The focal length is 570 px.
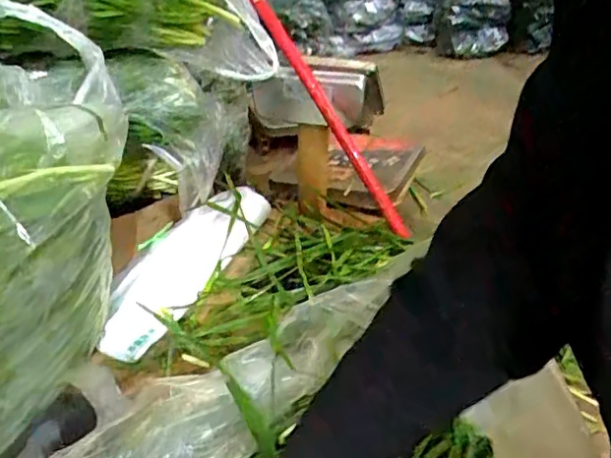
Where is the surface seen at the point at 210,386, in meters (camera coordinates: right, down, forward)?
(-0.095, 0.157, 0.567)

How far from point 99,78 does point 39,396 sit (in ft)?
1.029

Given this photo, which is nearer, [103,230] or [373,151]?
[103,230]

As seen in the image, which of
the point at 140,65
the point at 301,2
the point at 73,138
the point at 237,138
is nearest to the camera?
the point at 73,138

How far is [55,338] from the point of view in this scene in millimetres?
486

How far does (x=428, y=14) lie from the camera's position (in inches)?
97.50

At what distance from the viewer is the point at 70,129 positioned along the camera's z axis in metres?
0.514

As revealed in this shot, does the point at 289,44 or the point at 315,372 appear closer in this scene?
the point at 315,372

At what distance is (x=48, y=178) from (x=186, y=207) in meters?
0.480

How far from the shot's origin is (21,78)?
64.6cm

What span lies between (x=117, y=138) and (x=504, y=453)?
0.457 meters

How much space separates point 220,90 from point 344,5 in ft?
4.375

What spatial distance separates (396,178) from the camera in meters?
1.200

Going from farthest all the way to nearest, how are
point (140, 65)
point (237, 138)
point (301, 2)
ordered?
point (301, 2) → point (237, 138) → point (140, 65)

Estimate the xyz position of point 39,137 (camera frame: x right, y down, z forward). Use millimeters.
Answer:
(-231, -80, 497)

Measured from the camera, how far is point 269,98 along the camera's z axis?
0.993m

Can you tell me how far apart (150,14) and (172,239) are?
337 mm

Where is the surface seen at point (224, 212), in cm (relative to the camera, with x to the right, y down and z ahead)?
(-13.2, -2.7, 93.6)

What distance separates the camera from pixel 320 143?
54.54 inches

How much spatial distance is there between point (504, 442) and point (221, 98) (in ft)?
3.231

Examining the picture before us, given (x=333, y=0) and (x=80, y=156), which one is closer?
(x=80, y=156)

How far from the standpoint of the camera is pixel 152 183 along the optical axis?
1048 millimetres

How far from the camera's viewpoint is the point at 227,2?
3.036 feet
